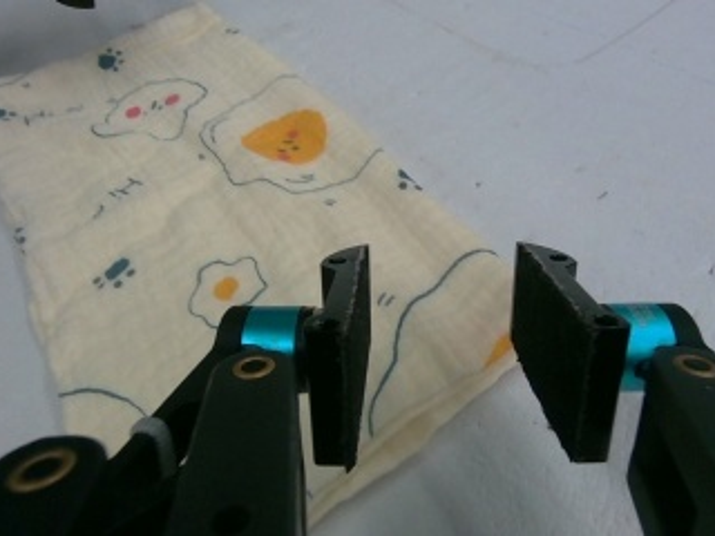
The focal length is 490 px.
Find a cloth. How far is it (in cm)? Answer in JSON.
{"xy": [186, 175], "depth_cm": 21.7}
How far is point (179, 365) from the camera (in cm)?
15.5
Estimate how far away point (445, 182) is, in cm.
18.8
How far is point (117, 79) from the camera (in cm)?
26.4
